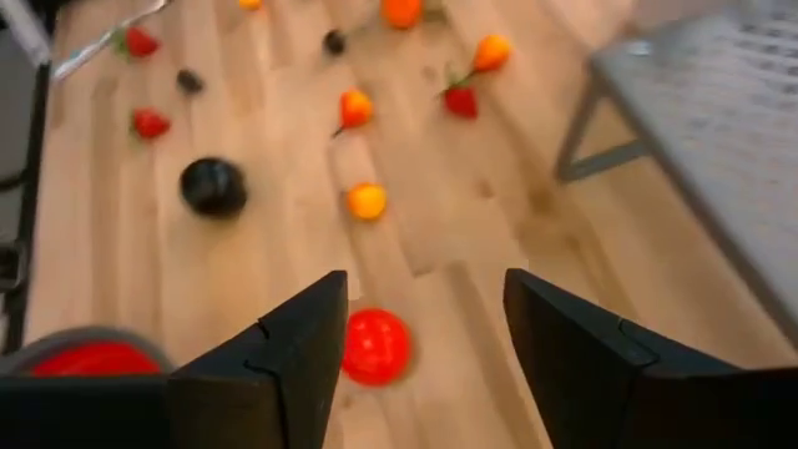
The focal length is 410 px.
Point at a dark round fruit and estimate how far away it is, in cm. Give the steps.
Position in the image: (212, 178)
Edge pixels: (180, 187), (245, 187)
Apparent span = 245 − 180 = 65 px
Actual span ≈ 5.5 cm
Depth = focal length × actual span ÷ apparent span = 410 × 5.5 ÷ 65 = 34.7 cm
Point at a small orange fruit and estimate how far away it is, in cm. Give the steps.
Position in the image: (367, 197)
Edge pixels: (347, 201), (385, 201)
Apparent span = 385 − 347 = 38 px
Actual span ≈ 3.3 cm
Depth = focal length × actual span ÷ apparent span = 410 × 3.3 ÷ 38 = 35.6 cm
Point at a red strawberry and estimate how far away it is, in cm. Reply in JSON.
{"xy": [151, 125], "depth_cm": 43.2}
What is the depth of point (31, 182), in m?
0.451
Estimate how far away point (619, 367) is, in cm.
6.1
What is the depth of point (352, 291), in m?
0.336
